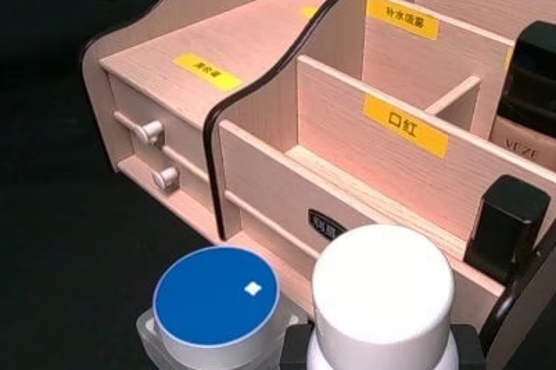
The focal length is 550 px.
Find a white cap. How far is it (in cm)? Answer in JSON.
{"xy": [381, 280], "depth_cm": 12.6}
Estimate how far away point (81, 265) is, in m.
0.31
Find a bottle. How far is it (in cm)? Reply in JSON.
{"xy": [381, 354], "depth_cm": 11.7}
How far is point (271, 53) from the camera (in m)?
0.34
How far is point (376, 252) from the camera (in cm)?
13.3
